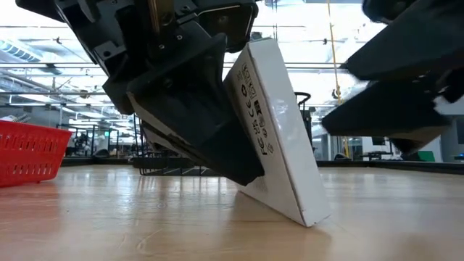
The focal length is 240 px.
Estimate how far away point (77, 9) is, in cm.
7.2
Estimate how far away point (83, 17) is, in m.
0.07
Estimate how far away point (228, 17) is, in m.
0.16
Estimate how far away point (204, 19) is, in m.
0.15
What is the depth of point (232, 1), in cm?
14.8
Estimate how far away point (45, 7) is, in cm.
18.3
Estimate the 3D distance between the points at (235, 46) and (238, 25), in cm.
2.3
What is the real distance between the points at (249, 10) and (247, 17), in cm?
0.6
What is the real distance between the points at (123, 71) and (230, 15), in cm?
7.9
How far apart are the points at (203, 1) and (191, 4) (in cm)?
1.2
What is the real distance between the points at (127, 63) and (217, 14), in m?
0.07
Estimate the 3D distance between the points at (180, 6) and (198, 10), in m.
0.02
